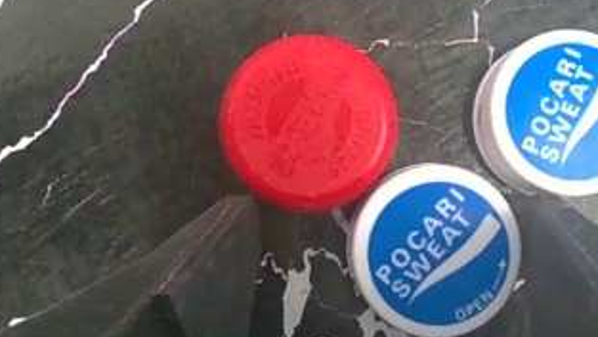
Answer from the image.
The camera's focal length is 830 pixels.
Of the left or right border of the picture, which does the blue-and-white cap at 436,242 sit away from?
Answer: left
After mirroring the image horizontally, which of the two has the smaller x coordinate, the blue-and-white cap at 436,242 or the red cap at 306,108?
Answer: the blue-and-white cap
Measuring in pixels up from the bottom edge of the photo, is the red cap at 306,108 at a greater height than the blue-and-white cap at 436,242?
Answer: yes
